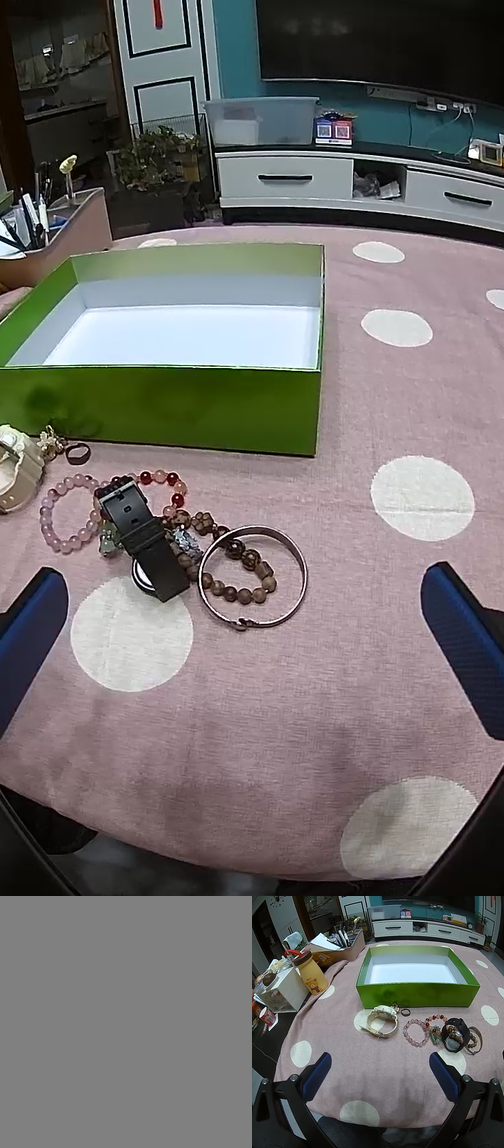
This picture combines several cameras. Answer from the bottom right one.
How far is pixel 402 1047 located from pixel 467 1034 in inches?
4.80

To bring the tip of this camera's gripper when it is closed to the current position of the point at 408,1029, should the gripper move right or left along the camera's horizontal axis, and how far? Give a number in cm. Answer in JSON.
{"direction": "right", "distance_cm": 6.0}

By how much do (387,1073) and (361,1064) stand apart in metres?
0.050

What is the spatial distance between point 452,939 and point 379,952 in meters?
1.920

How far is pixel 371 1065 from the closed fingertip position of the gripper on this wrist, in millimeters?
92

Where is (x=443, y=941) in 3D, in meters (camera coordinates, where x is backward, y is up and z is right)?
(-1.406, 1.319, 1.071)

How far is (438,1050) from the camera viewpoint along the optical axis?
0.664 feet

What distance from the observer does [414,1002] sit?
0.822ft

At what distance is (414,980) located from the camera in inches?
12.35

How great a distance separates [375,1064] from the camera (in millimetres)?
208

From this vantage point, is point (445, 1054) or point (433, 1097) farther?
point (445, 1054)

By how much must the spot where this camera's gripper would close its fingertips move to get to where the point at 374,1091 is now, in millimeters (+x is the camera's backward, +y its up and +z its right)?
(-49, -90, -8)

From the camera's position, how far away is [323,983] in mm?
340

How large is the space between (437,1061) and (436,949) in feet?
1.219

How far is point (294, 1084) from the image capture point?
0.187ft

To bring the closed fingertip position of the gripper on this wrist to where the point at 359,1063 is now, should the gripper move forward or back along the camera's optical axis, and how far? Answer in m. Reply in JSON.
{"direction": "forward", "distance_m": 0.082}

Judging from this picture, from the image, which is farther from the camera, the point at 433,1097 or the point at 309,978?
the point at 309,978

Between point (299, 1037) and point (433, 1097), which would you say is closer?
point (433, 1097)

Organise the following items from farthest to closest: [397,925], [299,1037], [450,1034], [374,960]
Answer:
[397,925] > [374,960] > [299,1037] > [450,1034]

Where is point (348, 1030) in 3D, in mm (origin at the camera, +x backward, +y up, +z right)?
(-256, -19, -64)

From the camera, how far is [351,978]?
14.42 inches

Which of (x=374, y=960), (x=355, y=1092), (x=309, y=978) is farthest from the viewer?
(x=374, y=960)

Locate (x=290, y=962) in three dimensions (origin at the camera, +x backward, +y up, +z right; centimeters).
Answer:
(-41.3, 28.9, -42.9)

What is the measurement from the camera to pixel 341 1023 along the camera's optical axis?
270mm

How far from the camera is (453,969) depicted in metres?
0.296

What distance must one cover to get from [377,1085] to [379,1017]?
14.4cm

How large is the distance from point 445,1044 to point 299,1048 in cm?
32.9
